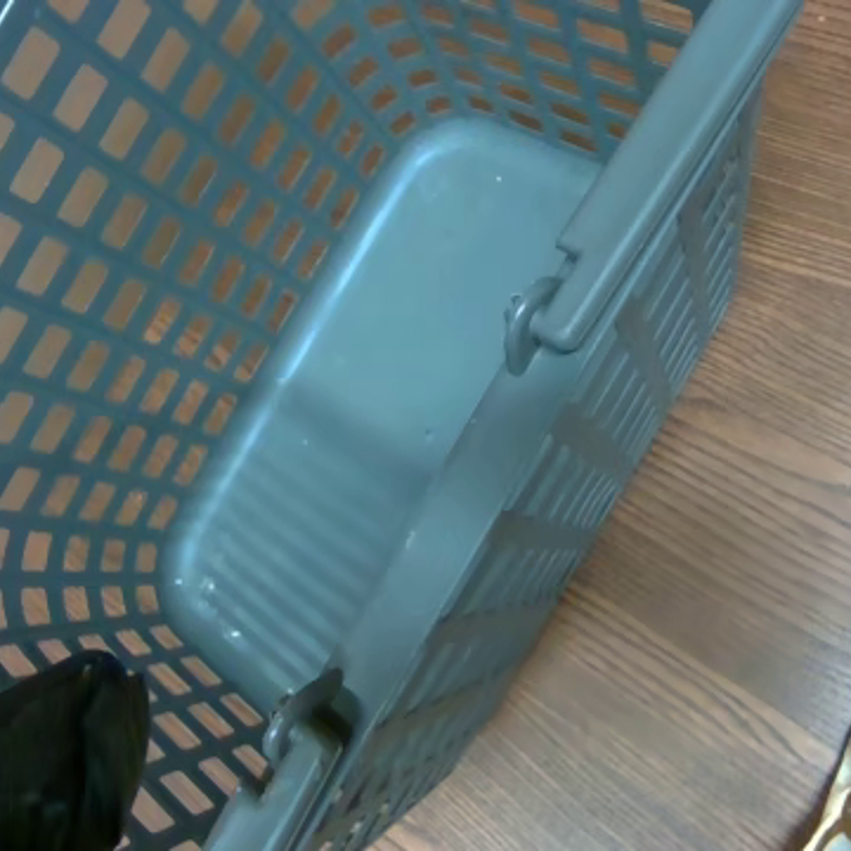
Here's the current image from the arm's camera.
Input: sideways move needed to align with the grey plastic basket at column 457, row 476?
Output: left 0.9 centimeters
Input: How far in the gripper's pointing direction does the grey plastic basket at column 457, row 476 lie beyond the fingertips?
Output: ~6.6 centimeters
